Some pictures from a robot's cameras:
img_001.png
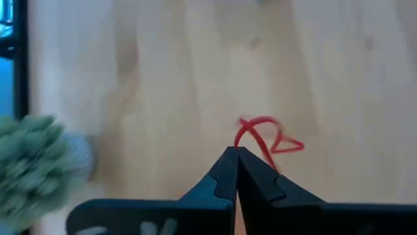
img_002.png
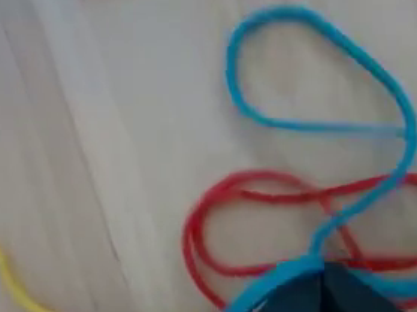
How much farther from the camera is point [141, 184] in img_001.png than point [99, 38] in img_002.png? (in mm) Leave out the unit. 171
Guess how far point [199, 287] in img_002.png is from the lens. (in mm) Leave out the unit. 114
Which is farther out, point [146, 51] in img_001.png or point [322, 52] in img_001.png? point [146, 51] in img_001.png
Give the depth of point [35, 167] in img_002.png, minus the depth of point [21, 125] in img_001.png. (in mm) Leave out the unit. -138
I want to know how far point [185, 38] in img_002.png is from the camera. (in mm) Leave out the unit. 130
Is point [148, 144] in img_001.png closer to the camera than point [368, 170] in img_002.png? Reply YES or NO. NO.
